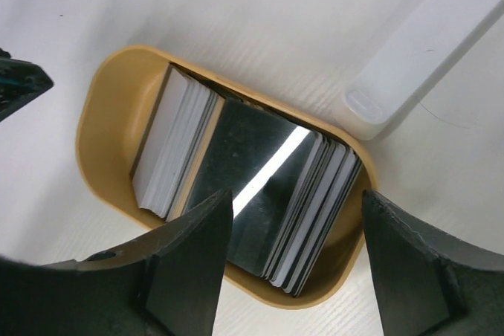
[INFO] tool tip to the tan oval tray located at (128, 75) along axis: 9cm
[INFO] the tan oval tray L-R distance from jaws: 11cm left
